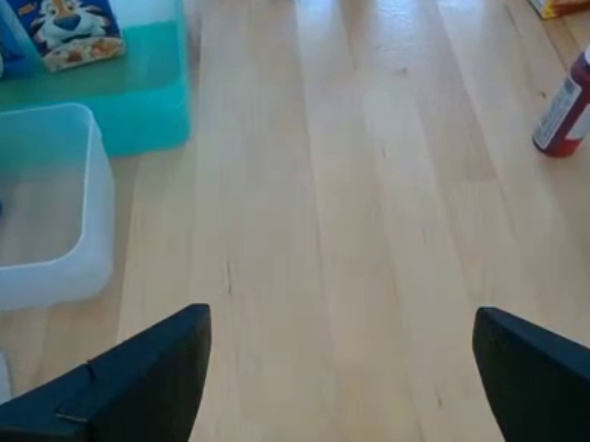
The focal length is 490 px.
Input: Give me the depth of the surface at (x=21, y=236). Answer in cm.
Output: ~36.0 centimeters.
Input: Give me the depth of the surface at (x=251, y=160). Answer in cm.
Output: ~39.4 centimeters.
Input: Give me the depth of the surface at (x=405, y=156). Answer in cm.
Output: ~39.1 centimeters.
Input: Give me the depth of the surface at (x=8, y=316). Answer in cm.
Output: ~32.6 centimeters.
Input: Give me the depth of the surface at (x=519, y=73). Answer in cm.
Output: ~43.9 centimeters.
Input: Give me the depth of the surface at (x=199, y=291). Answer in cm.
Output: ~33.2 centimeters.
